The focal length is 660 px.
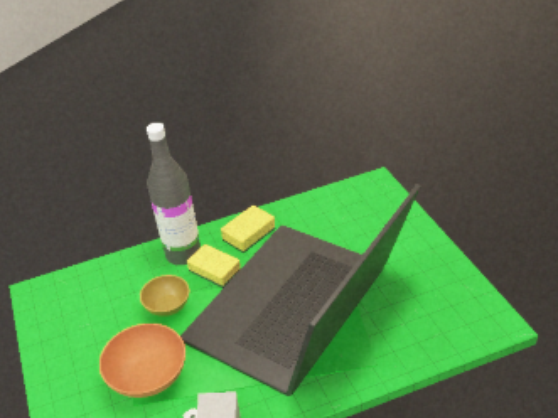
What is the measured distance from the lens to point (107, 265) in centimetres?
133.5

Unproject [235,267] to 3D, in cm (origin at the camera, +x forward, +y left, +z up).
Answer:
(127.2, 8.5, -11.2)

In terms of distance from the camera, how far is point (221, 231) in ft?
4.431

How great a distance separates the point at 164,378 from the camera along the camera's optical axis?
1103 mm

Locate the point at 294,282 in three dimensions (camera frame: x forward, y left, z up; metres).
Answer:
(1.247, -0.029, -0.139)

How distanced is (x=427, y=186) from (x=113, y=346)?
77.67 inches

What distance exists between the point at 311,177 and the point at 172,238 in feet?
5.612

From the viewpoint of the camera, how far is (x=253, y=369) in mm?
1098

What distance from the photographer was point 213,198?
287.6 cm

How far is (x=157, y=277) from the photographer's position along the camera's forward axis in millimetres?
1246

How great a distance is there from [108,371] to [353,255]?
1.682ft

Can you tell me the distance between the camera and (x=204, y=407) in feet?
3.262

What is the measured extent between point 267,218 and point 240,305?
0.226 metres

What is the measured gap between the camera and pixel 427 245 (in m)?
1.323
